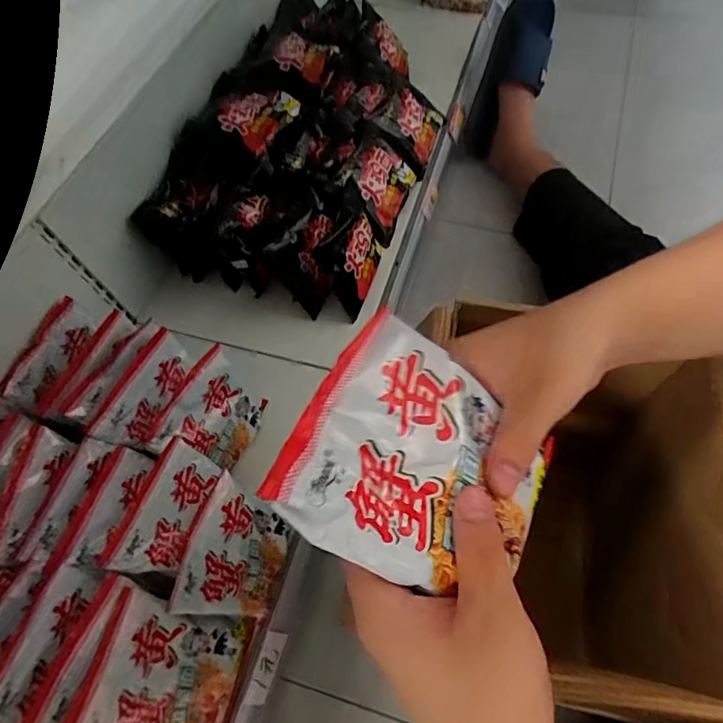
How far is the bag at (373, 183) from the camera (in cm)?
76.4
